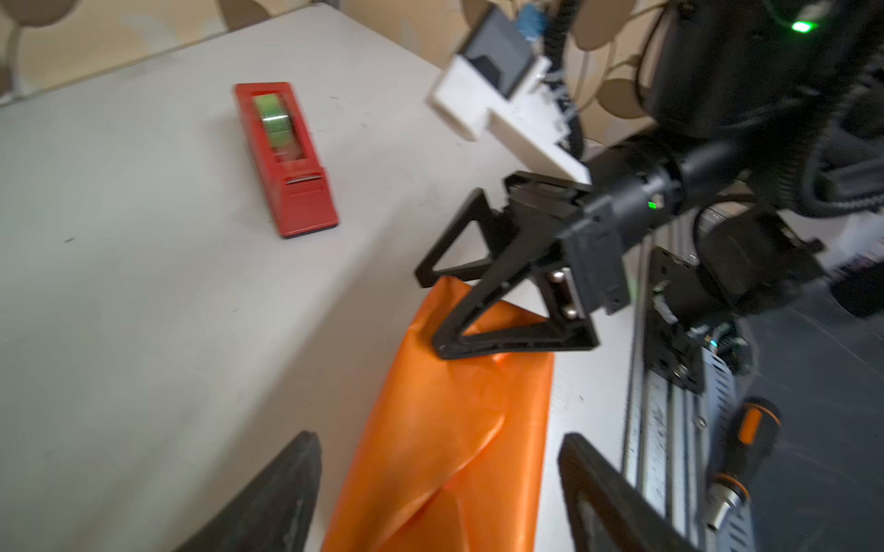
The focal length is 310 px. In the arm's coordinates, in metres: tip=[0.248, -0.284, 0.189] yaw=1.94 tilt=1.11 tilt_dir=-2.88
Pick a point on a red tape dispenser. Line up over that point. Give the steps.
Red tape dispenser: at (277, 133)
Spot straight below the gripper: (416, 470)
Error right in the picture ≈ -0.140 m
Error up in the picture ≈ 0.273 m
Picture right, in the arm's axes = (cos(yaw), sin(yaw)) = (cos(1.94), sin(1.94)) = (-0.361, 0.933)
Picture up, in the arm's axes = (-sin(yaw), cos(yaw)) = (-0.933, -0.361)
Move = error right × picture right + error up × picture up = -0.140 × (-0.361, 0.933) + 0.273 × (-0.933, -0.361) = (-0.204, -0.229) m
Target = tip + move = (0.248, -0.284) + (-0.204, -0.229) = (0.044, -0.513) m
Distance to move = √((-0.204)² + (-0.229)²) = 0.307 m
Lined up before moving (within 0.02 m)? 0.307 ≥ 0.02, so no
